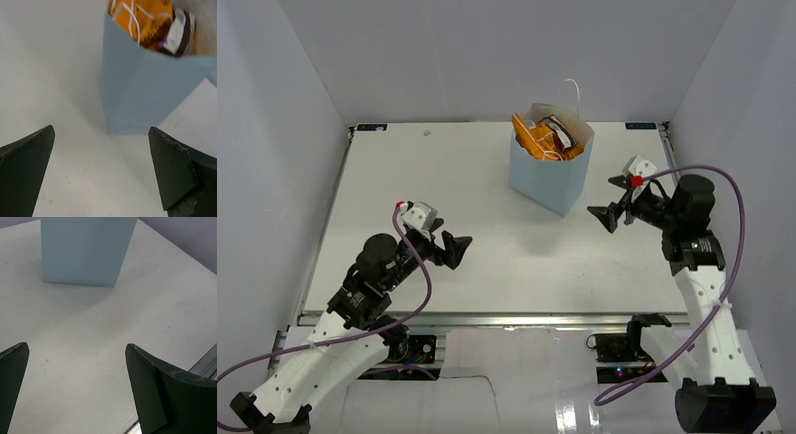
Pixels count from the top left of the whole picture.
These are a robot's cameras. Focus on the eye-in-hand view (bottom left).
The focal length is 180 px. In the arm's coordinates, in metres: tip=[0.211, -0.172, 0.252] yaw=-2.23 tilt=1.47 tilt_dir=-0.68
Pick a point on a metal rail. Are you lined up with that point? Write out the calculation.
Metal rail: at (212, 357)
Going straight down, the gripper lands at: (62, 401)
Error right in the picture ≈ 0.369 m
Error up in the picture ≈ 0.113 m
Picture right, in the arm's axes = (cos(yaw), sin(yaw)) = (cos(-2.23), sin(-2.23)) = (-0.612, -0.790)
Picture up, in the arm's axes = (-sin(yaw), cos(yaw)) = (0.790, -0.612)
Move = error right × picture right + error up × picture up = 0.369 × (-0.612, -0.790) + 0.113 × (0.790, -0.612) = (-0.137, -0.361) m
Target = tip + move = (0.211, -0.172) + (-0.137, -0.361) = (0.074, -0.533) m
Distance to move = √((-0.137)² + (-0.361)²) = 0.386 m
Lined up (within 0.02 m)? 0.386 ≥ 0.02, so no
